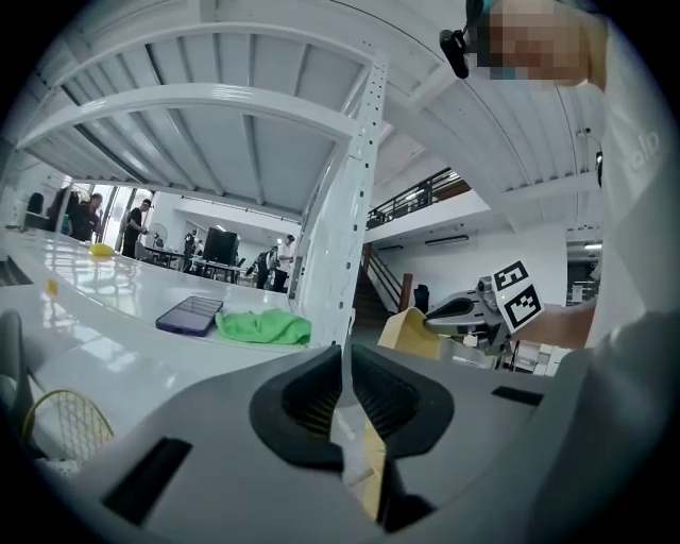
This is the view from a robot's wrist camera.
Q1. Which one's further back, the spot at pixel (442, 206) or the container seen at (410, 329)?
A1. The spot at pixel (442, 206).

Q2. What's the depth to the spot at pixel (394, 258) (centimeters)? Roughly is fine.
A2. About 537 centimeters.

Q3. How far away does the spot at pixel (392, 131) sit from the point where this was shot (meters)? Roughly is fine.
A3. About 3.65 meters.

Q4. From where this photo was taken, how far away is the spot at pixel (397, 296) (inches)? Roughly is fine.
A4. About 159 inches.

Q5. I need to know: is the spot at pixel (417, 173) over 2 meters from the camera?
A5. Yes.

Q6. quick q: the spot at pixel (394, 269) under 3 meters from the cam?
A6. No.

